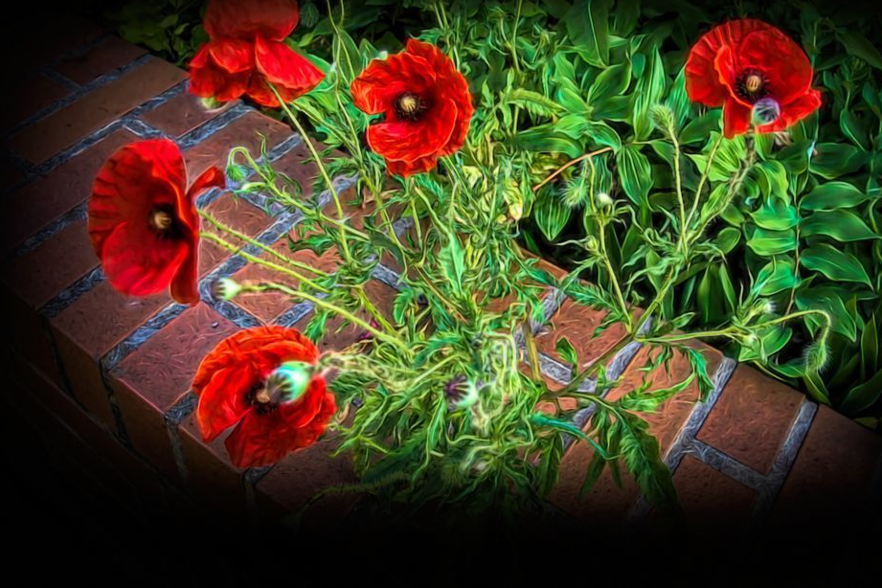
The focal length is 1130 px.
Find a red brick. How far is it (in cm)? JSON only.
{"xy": [94, 110], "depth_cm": 109.0}
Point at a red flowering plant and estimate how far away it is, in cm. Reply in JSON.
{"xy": [470, 212], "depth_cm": 78.0}
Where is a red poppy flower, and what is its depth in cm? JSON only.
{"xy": [148, 220], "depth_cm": 63.2}
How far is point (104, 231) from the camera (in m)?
0.631
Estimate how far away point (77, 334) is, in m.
0.900
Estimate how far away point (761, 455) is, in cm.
82.8
